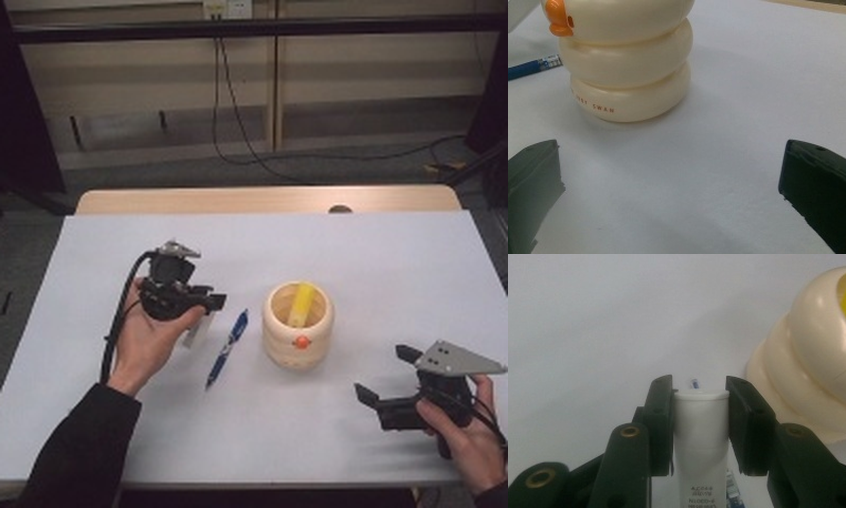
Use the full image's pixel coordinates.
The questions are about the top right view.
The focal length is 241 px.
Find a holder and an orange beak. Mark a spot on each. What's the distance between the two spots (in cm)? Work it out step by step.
Holder: pixel (629, 59), depth ≈ 14.9 cm
Orange beak: pixel (558, 17), depth ≈ 13.4 cm
Difference across the image ≈ 4.3 cm
Depth difference = 14.9 − 13.4 = 1.5 cm
Total distance = √(difference across the image² + depth difference²) = √(4.3² + 1.5²) = 4.6 cm
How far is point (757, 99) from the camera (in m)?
0.202
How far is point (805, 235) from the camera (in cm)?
12.3
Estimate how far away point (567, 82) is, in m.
0.242
